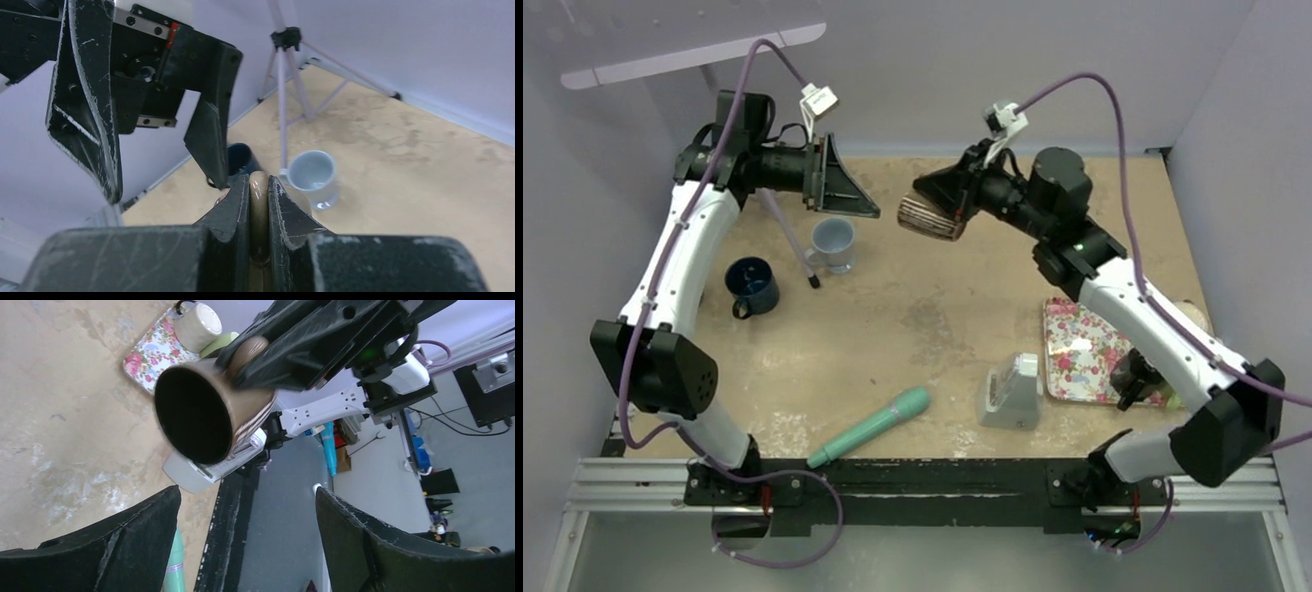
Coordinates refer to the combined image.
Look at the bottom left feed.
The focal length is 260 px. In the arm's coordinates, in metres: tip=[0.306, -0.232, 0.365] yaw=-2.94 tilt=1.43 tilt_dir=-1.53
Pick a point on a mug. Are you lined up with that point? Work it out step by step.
Mug: pixel (207, 413)
Spot straight below the gripper: (56, 549)
Error right in the picture ≈ -0.012 m, ignoring height (the point only appears right of the landing spot because of the viewpoint)
Error up in the picture ≈ 0.064 m
Picture right, in the arm's axes = (cos(yaw), sin(yaw)) = (cos(-2.94), sin(-2.94)) = (-0.980, -0.200)
Picture up, in the arm's axes = (-sin(yaw), cos(yaw)) = (0.200, -0.980)
Move = error right * picture right + error up * picture up = -0.012 * (-0.980, -0.200) + 0.064 * (0.200, -0.980) = (0.025, -0.060) m
New position = tip + move = (0.306, -0.232) + (0.025, -0.060) = (0.331, -0.292) m
Distance to move = sqrt(0.025^2 + (-0.060)^2) = 0.065 m
Lined up (within 0.02 m)? 0.065 >= 0.02, so no
